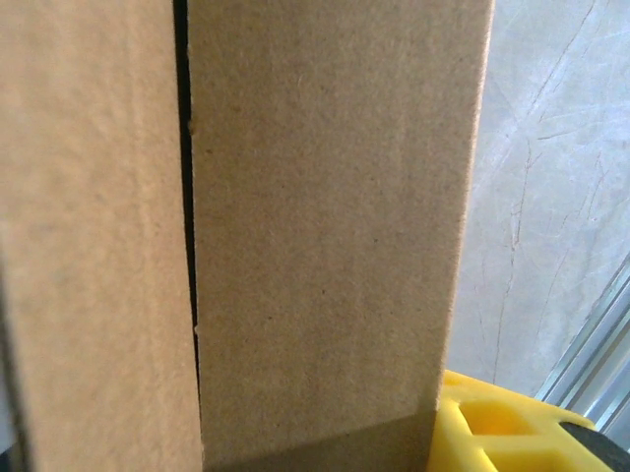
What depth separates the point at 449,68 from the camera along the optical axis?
0.051 metres

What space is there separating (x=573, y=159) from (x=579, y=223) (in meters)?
0.035

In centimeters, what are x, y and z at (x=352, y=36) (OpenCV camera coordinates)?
(0.6, -2.6, 4.9)

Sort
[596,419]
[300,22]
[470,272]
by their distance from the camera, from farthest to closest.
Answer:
[596,419], [470,272], [300,22]

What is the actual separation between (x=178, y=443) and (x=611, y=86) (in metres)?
0.239

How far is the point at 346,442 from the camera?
0.209 feet

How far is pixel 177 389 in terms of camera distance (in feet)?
0.181

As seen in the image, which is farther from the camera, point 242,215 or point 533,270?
point 533,270

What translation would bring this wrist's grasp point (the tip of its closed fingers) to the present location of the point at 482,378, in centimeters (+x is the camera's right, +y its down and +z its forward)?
(10.1, 4.7, 13.2)

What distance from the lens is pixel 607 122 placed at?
0.633 feet

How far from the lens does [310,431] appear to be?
0.063 meters

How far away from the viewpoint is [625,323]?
21.7 centimetres

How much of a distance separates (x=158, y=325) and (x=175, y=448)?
0.019m

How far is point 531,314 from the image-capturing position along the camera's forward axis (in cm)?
21.6

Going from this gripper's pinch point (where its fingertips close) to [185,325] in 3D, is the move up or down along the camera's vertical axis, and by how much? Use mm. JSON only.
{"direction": "up", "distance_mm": 22}

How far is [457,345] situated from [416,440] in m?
0.173

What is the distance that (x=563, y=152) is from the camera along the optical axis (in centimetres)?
19.6

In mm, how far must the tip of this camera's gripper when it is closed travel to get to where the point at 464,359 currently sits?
160

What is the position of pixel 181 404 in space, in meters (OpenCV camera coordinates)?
(-0.019, 0.025, 0.056)

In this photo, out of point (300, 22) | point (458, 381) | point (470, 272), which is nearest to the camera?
point (300, 22)

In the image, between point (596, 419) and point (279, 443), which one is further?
point (596, 419)

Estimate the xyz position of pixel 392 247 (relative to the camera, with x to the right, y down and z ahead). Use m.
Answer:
(0.012, 0.001, 0.056)

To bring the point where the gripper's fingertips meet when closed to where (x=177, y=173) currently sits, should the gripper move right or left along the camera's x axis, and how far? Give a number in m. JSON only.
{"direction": "left", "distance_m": 0.019}

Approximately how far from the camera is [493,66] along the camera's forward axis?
0.609 ft

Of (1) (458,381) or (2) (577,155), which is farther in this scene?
(2) (577,155)

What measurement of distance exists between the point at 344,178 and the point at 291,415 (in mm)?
39

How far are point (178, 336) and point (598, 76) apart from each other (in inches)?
9.00
